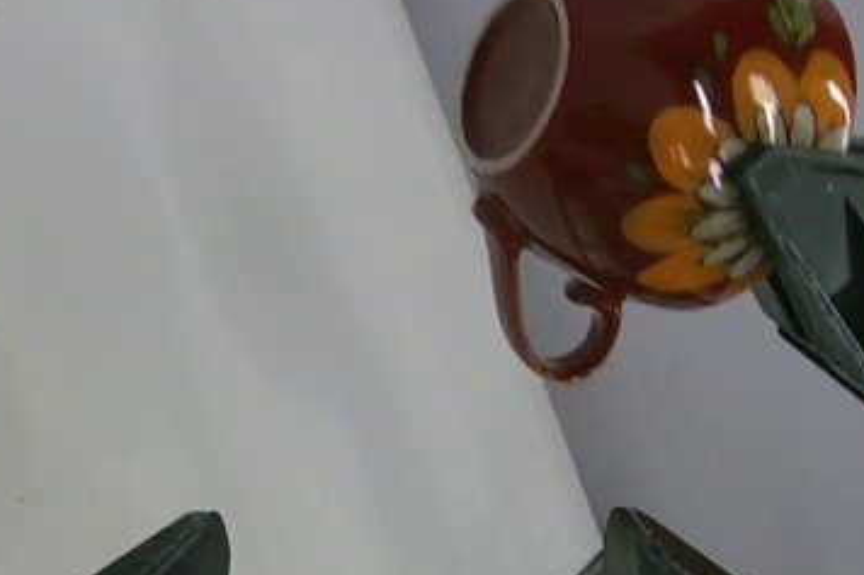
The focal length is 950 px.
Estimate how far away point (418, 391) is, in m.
0.688
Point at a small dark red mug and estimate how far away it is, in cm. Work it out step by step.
Position in the image: (644, 59)
Edges: (479, 190), (852, 101)
Size in pixels = sqrt((852 - 479)^2 + (190 - 101)^2) = 383 px
Physical size ≈ 10.6 cm
Distance = focal length * physical size / size in pixels = 950 * 10.6 / 383 = 26.3 cm
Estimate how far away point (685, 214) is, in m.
0.263
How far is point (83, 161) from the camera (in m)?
0.489
